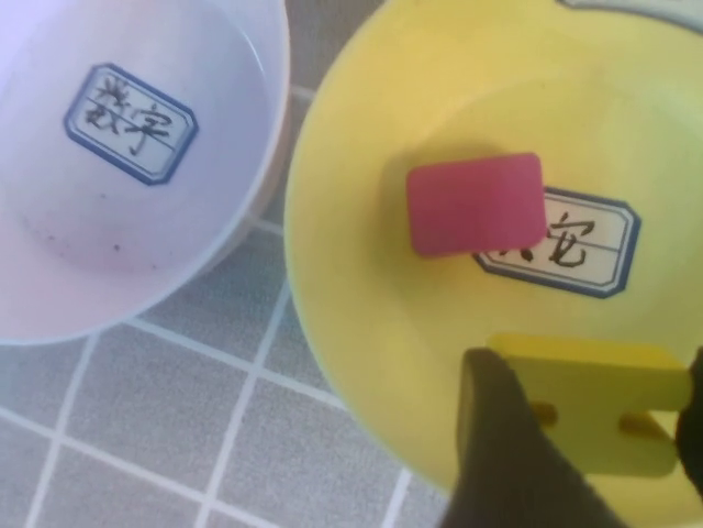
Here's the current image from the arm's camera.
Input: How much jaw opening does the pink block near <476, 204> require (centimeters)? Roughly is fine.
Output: 2 cm
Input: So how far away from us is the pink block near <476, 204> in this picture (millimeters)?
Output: 165 mm
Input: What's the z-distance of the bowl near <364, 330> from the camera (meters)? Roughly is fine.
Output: 0.16 m
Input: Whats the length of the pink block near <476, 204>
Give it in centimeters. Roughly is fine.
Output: 3 cm
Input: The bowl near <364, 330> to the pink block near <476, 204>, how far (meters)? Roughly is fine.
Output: 0.04 m
